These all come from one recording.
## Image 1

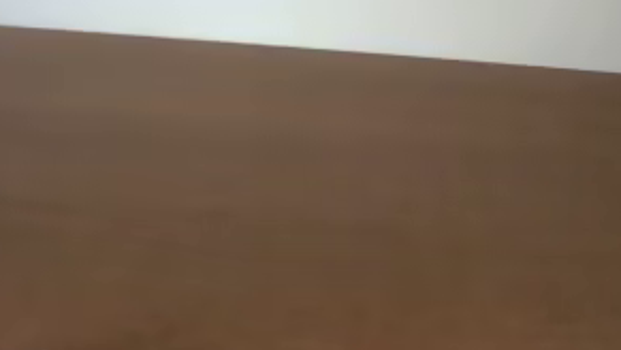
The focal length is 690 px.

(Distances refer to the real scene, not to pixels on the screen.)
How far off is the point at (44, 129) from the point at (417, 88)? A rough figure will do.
I get 281 mm.
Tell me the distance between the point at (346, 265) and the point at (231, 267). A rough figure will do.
Best guess: 61 mm.
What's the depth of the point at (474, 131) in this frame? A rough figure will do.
The depth is 502 mm.
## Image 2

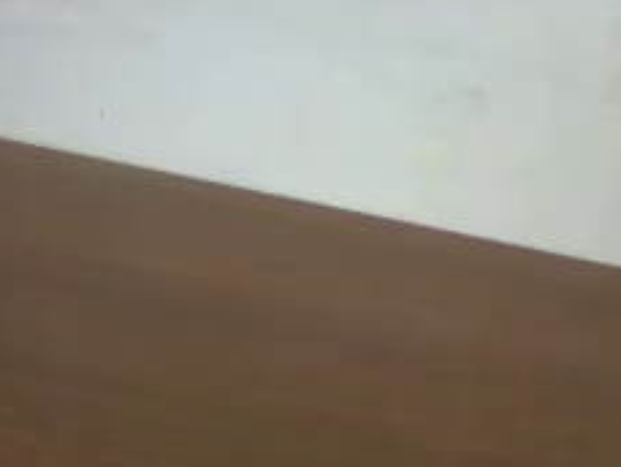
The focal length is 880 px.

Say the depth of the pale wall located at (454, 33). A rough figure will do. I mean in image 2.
Estimated at 574 mm.
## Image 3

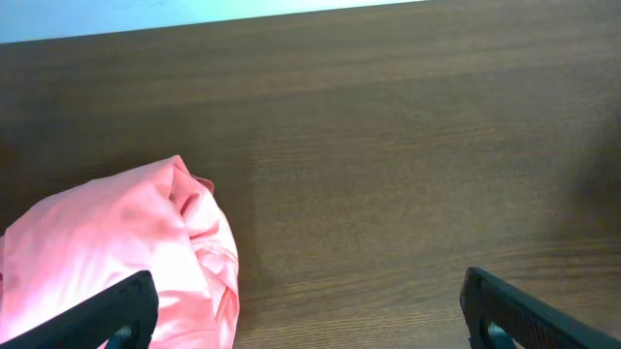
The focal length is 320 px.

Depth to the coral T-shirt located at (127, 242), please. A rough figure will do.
I'd say 249 mm.
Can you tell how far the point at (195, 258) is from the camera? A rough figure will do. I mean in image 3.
It's roughly 275 mm from the lens.
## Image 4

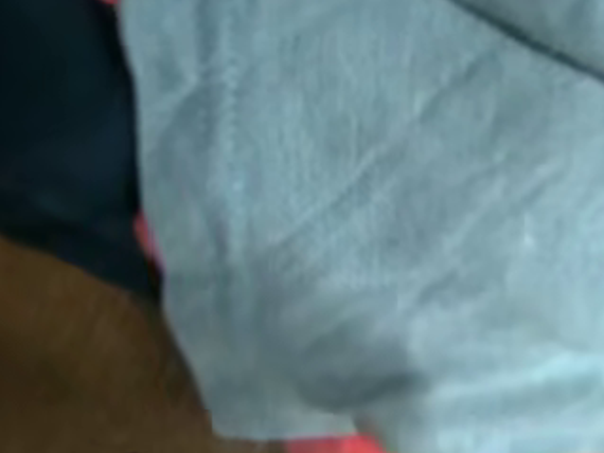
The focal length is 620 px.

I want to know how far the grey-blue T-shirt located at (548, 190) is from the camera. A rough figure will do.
The depth is 120 mm.
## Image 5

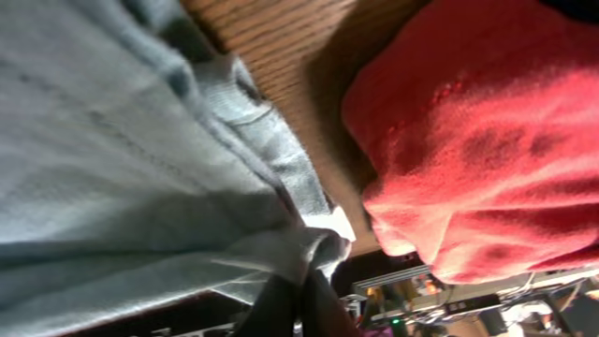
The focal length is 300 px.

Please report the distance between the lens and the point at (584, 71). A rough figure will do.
50 mm, roughly.
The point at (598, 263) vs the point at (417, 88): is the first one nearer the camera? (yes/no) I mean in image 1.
yes
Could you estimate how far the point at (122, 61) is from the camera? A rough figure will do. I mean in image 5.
Close to 61 mm.
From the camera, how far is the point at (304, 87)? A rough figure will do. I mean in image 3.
421 mm.
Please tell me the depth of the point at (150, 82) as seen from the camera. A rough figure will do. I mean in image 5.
The point at (150, 82) sits about 66 mm away.
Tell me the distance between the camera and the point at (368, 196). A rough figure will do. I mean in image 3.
I'd say 356 mm.
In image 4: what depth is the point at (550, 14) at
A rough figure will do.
113 mm from the camera.
